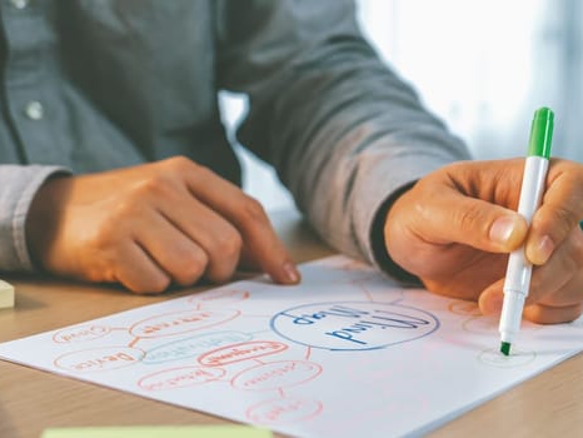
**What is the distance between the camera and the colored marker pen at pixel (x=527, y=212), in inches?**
Relative to the camera, the colored marker pen at pixel (x=527, y=212) sits at a depth of 32.5in.

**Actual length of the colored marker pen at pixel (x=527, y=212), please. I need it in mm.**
Measured end to end, the colored marker pen at pixel (x=527, y=212) is approximately 133mm.

